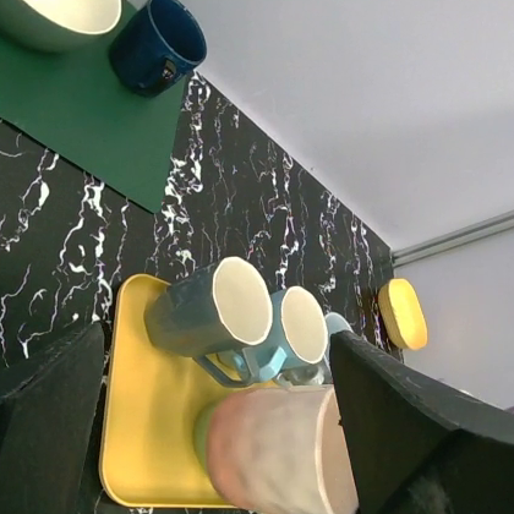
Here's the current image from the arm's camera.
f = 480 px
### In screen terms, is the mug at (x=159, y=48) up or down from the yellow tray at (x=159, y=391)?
up

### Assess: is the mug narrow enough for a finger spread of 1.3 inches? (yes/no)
no

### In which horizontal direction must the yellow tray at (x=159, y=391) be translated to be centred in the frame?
right

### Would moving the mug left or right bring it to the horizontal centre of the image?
right

